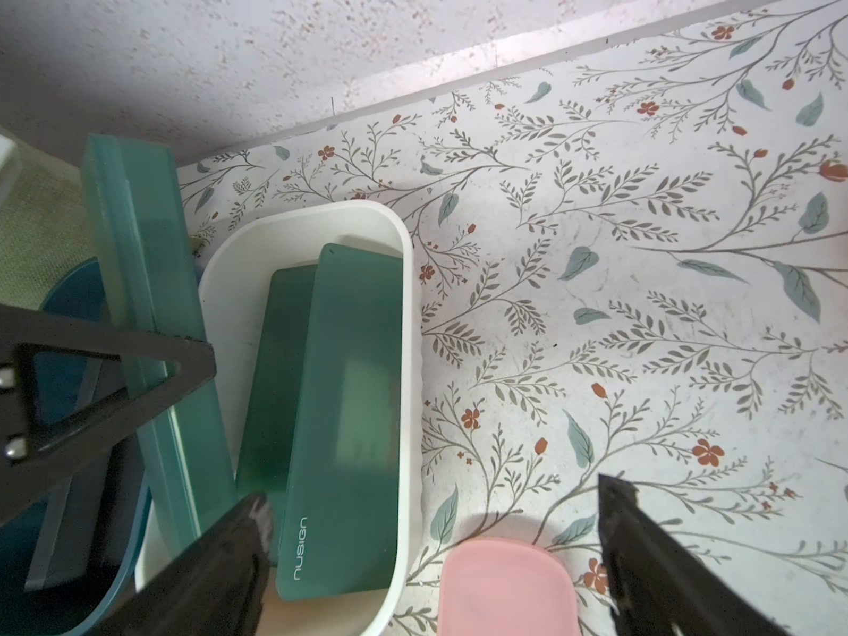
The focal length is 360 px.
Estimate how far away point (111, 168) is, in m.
0.149
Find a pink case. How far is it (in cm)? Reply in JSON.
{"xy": [508, 594], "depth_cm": 20.3}
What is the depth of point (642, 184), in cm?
27.5
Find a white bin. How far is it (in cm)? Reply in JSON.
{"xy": [277, 242], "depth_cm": 27.9}
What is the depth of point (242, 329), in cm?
28.6
